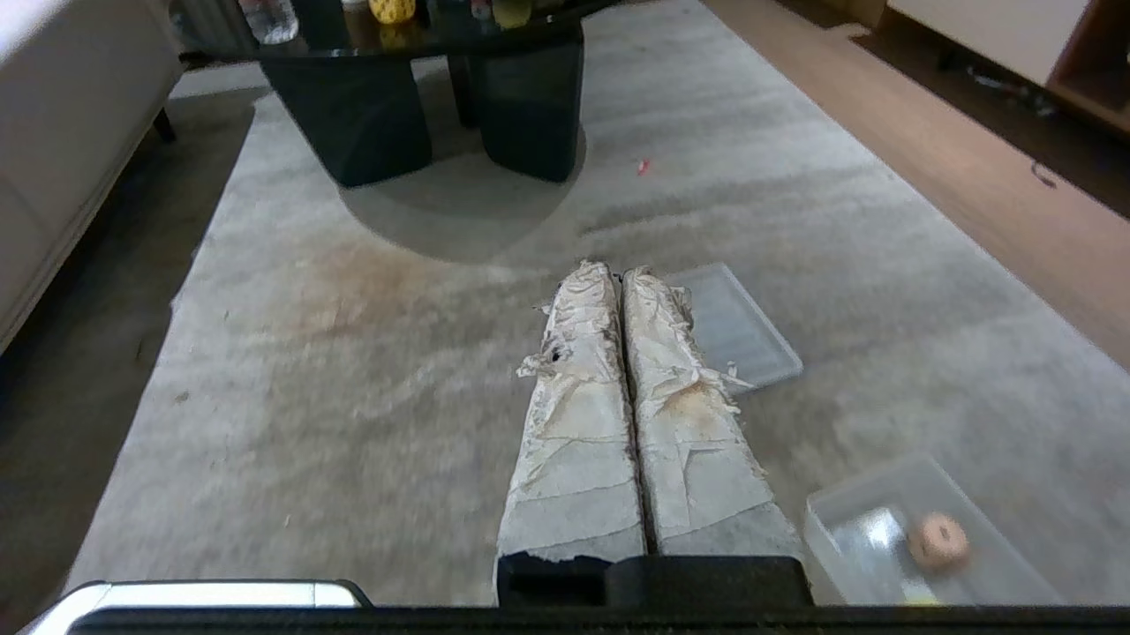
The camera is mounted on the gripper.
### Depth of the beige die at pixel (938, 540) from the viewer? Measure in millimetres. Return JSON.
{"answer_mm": 646}

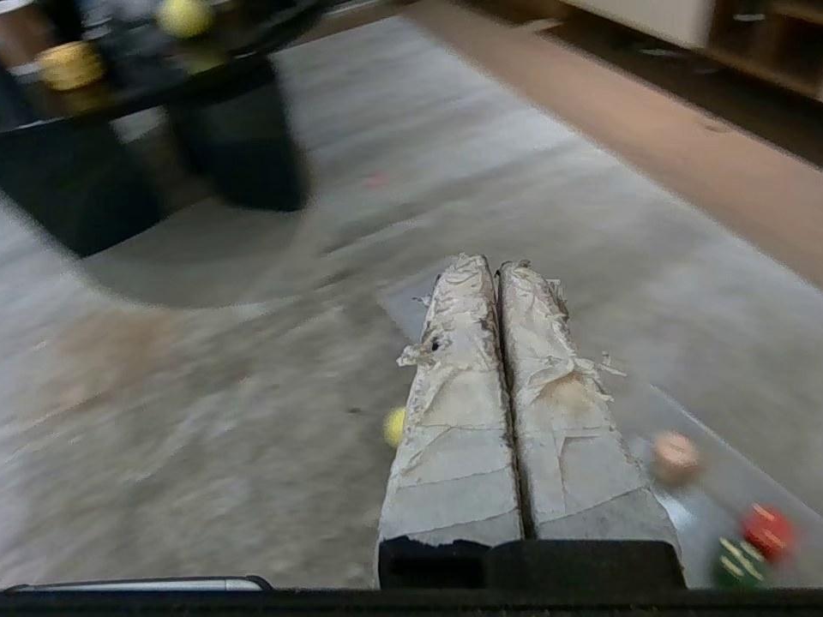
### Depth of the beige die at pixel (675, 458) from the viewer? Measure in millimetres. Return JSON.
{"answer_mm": 707}

